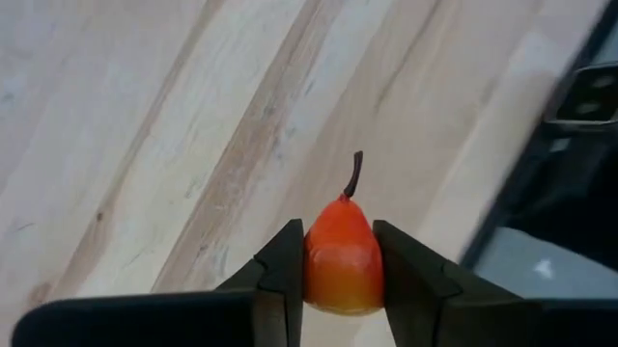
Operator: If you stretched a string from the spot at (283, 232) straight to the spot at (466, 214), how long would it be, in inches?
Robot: Approx. 7.4 inches
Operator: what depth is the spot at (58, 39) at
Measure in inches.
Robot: Approx. 6.5 inches
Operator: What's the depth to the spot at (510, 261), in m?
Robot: Approx. 0.249 meters
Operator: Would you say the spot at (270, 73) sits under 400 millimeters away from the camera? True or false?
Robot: True
